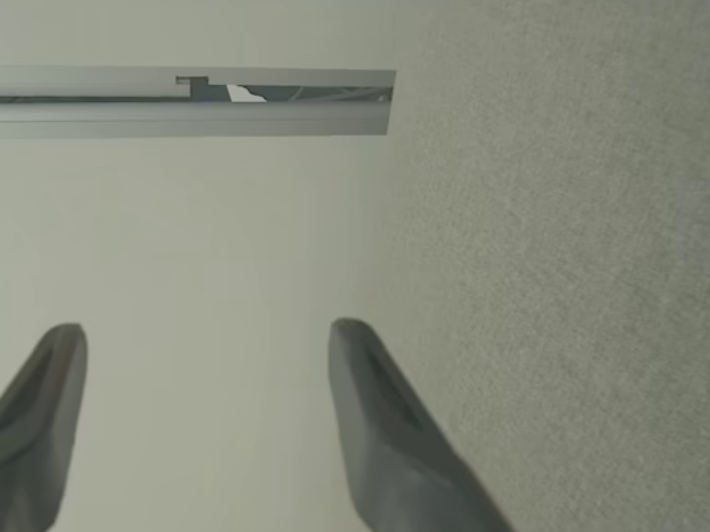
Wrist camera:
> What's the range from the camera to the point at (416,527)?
The point at (416,527) sits about 7.7 centimetres away.
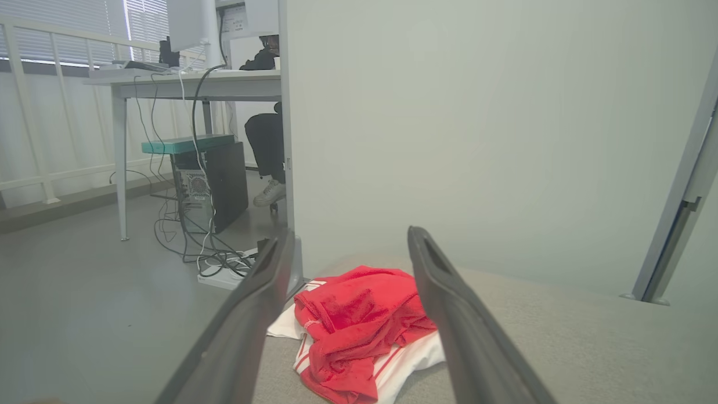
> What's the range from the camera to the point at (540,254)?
The point at (540,254) sits about 73.5 centimetres away.
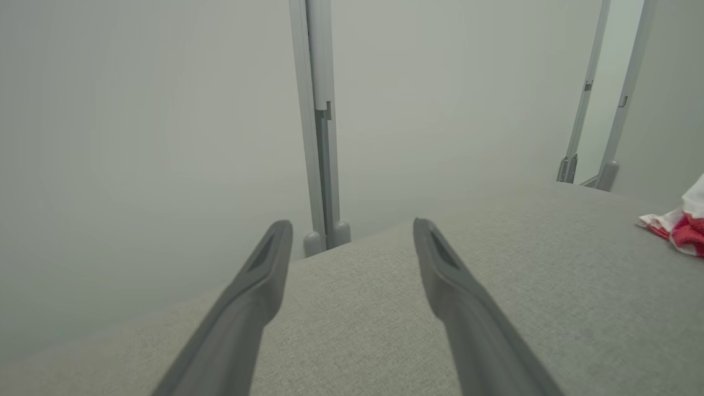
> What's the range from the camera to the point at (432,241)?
The point at (432,241) sits about 9.1 centimetres away.
